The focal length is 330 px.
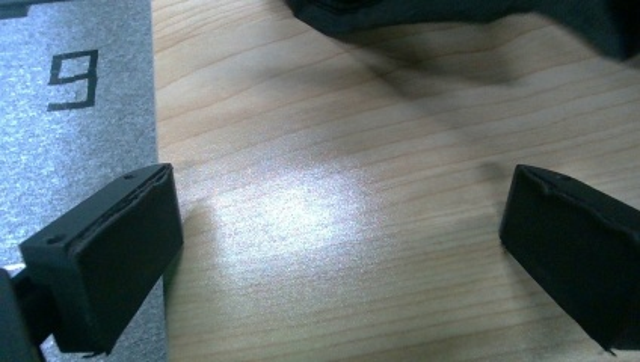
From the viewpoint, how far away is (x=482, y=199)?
0.10m

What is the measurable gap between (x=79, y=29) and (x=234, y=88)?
1.26 m

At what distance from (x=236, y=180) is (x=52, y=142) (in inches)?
41.75

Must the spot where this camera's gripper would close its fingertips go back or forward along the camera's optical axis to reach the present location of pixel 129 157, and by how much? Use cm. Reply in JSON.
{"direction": "forward", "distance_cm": 75.5}

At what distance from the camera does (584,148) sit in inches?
4.43

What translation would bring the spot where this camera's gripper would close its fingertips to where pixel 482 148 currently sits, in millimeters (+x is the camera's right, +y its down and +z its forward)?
(46, -13, 0)

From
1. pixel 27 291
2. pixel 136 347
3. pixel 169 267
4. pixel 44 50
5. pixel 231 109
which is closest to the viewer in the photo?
pixel 27 291

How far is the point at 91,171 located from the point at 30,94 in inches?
13.73

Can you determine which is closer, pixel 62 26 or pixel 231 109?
pixel 231 109

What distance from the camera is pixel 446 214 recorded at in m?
0.10

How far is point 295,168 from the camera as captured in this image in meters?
0.11

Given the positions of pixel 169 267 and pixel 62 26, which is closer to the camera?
pixel 169 267

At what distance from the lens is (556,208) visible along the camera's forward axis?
70 mm

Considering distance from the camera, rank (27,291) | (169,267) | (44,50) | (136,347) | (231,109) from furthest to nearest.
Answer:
(44,50) > (136,347) > (231,109) > (169,267) > (27,291)

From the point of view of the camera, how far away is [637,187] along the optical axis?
107 millimetres

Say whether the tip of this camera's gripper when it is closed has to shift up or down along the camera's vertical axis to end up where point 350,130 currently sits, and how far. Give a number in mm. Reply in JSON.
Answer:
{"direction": "up", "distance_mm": 20}

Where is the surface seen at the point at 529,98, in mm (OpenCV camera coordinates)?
(77, -31, 120)

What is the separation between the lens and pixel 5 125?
35.91 inches

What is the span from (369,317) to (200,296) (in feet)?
0.16

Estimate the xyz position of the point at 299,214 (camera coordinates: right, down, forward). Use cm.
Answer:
(-0.6, 1.1, 10.3)

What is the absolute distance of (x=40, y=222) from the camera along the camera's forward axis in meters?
0.81

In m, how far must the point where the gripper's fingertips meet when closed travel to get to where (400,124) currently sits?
0.03

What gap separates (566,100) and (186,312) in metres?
0.15

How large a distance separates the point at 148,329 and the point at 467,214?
83.1cm

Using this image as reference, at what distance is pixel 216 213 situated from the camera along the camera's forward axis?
0.338ft

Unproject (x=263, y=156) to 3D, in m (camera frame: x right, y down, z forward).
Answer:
(-0.019, -0.008, 0.111)

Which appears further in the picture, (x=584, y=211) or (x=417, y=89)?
(x=417, y=89)
